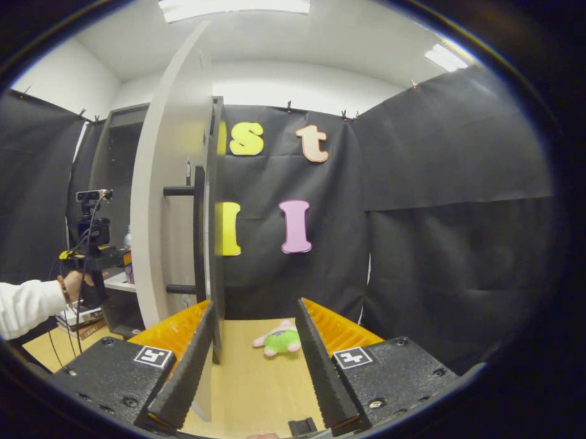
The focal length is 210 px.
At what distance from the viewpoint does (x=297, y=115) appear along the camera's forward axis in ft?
3.67

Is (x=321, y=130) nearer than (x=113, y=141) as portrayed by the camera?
No

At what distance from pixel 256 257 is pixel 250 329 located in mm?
423

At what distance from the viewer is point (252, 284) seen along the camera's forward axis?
978mm

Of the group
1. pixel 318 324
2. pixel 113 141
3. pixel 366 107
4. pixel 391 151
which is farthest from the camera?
pixel 366 107

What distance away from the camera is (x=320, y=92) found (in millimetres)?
1165

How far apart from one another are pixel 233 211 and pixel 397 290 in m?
0.99

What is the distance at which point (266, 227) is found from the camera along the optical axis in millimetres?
1015

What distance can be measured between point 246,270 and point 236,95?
1.27 metres

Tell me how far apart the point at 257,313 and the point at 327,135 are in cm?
124.2

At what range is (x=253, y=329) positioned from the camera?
0.82m

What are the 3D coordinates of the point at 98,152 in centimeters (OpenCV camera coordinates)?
(-51.1, -22.3, 31.9)

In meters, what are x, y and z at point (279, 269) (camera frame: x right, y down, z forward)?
(-0.062, 0.293, 1.011)

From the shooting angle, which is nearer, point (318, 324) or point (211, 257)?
point (318, 324)

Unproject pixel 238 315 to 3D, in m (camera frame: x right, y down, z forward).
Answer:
(-0.278, 0.601, 0.947)

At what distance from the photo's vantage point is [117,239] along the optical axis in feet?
1.62

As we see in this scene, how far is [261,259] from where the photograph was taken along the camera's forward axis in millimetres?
997

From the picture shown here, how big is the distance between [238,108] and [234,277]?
1.15m

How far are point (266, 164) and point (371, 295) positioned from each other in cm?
104.4

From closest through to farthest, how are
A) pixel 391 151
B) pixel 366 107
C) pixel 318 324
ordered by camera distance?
pixel 318 324 < pixel 391 151 < pixel 366 107

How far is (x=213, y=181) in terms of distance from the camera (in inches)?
17.58

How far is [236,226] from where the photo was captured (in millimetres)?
990

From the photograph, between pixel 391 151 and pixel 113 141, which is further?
pixel 391 151
